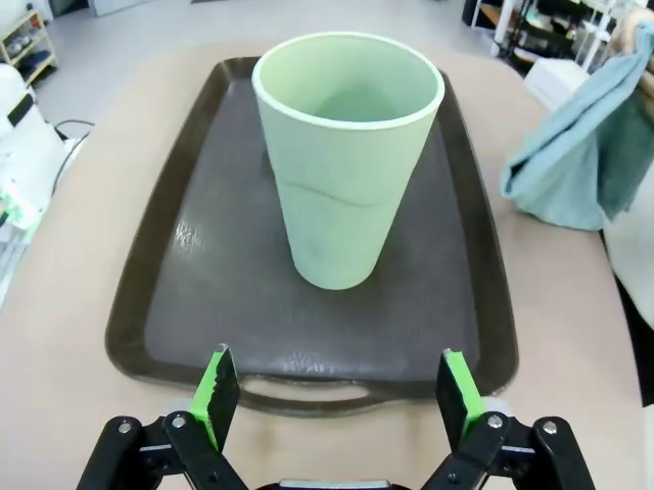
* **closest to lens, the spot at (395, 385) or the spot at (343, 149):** the spot at (343, 149)
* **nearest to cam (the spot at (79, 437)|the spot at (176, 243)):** the spot at (79, 437)
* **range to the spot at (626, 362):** 23.5 centimetres
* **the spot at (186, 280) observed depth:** 27.3 centimetres
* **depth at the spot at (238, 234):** 29.6 centimetres
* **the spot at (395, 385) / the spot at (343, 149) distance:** 16.0 centimetres
